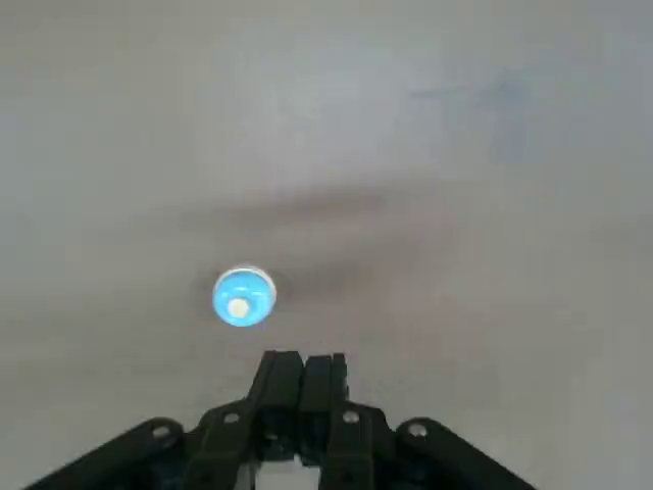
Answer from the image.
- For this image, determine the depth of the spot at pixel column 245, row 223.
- 0.407 m
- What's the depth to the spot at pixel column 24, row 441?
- 0.468 m
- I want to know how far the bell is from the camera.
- 0.393 m
